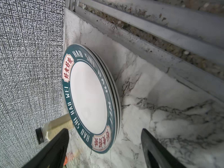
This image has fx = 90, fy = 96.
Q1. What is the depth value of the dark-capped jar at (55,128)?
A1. Roughly 27.5 centimetres

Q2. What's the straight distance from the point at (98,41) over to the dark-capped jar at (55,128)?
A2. Roughly 27.2 centimetres

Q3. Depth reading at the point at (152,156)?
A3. Roughly 8.7 centimetres

